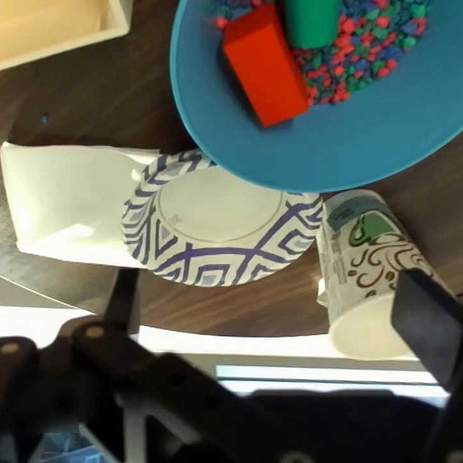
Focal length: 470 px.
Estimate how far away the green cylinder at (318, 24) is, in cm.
25.7
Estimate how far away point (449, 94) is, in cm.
27.0
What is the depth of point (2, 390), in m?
0.09
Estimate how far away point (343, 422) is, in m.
0.09
